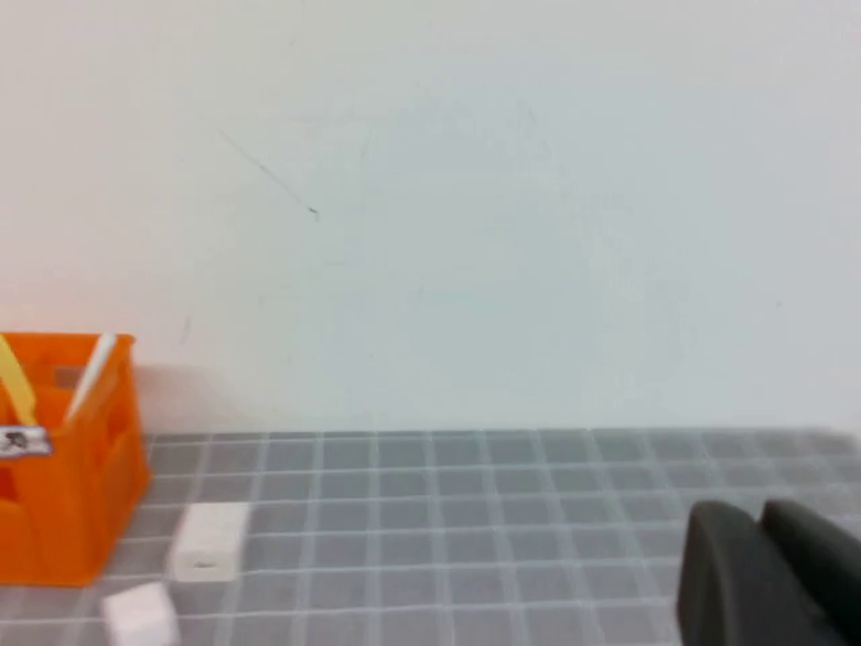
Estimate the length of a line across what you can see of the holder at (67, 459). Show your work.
Actual span ≈ 19.1 cm
Edge pixels: (74, 334), (74, 586)
Span in pixels = 586 - 334 = 252 px
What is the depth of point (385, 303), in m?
0.667
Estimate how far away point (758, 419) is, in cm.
73.6
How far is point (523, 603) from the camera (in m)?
0.545
